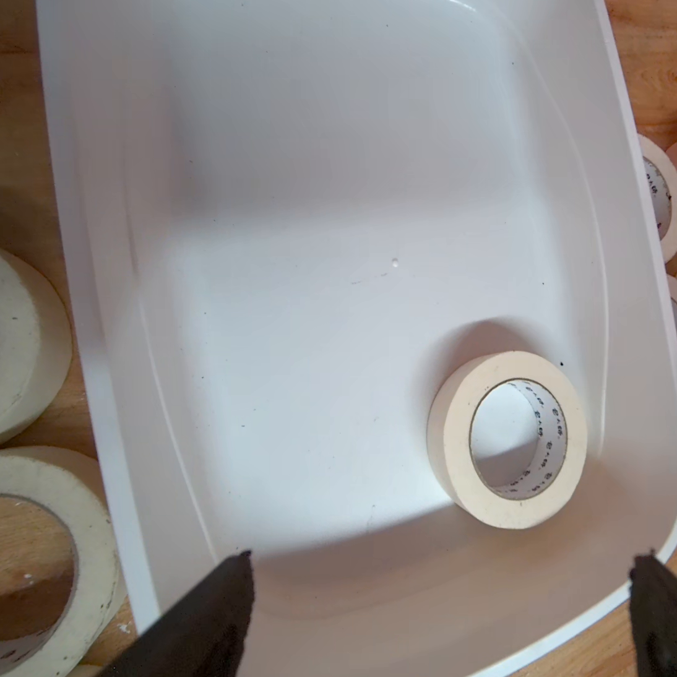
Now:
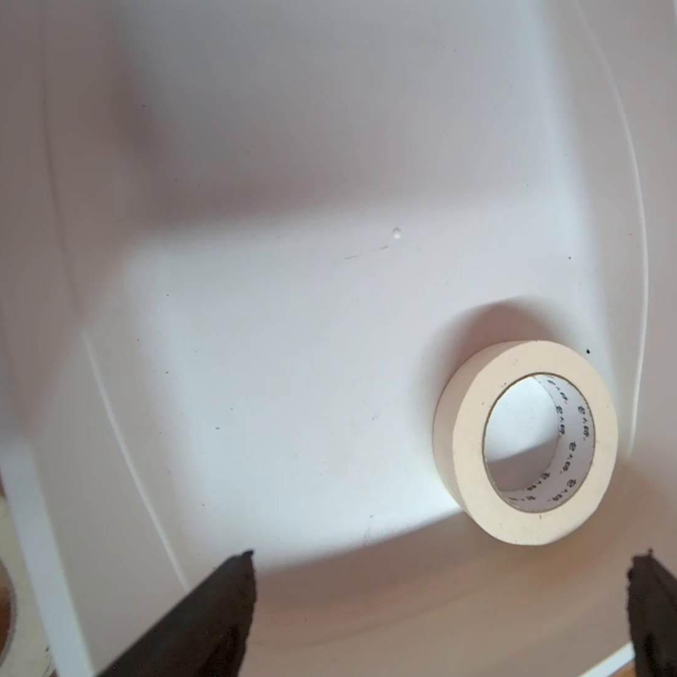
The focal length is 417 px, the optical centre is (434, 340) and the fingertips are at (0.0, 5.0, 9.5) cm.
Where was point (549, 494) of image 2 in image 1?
[529, 486]
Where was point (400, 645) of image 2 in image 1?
[399, 615]
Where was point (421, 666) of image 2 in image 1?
[417, 630]
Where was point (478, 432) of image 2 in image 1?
[465, 429]
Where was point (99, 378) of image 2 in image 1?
[156, 376]
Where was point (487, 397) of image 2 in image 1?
[472, 398]
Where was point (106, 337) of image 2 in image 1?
[160, 344]
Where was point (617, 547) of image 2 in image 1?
[589, 530]
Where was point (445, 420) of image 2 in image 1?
[437, 420]
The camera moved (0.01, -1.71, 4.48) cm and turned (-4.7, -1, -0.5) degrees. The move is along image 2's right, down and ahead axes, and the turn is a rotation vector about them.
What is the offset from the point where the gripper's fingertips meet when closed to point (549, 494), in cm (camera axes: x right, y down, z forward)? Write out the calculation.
Same point in image 1: (529, 486)
Lens distortion: small
With the camera's turn undone = (529, 486) rotated by (4.7, 1, 0.5) degrees = (533, 450)
Parallax in y = 450 - 494 = -44 px
Pixels from centre = 450 - 340 = 110 px
Depth = (focal length * move down - pixels from centre * move ahead) / parallax = (417 * (-1.71) - 110 * 4.48) / (-44) = (-713.07 - 492.8) / (-44) = -1205.87 / (-44) = 27.4 cm
Right of the camera ≈ 7.6 cm
Down from the camera ≈ 9.5 cm
Offset = (right, down, depth) - fingertips = (7.6, 9.5, 27.4) - (0.0, 5.0, 9.5) = (7.6, 4.5, 17.9) cm
Would the fingertips close on that exact spot? no
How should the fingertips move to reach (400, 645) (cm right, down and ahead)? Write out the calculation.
Same point in image 1: (399, 615)
Lens distortion: small
With the camera's turn undone = (399, 615) rotated by (4.7, 1, 0.5) degrees = (406, 568)
Parallax in y = 568 - 645 = -77 px
Pixels from centre = 568 - 340 = 228 px
Depth = (focal length * move down - pixels from centre * move ahead) / parallax = (417 * (-1.71) - 228 * 4.48) / (-77) = (-713.07 - 1021.44) / (-77) = -1734.51 / (-77) = 22.5 cm
Right of the camera ≈ -1.8 cm
Down from the camera ≈ 15.5 cm
Offset = (right, down, depth) - fingertips = (-1.8, 15.5, 22.5) - (0.0, 5.0, 9.5) = (-1.8, 10.5, 13.0) cm
Would the fingertips close on that exact spot? no
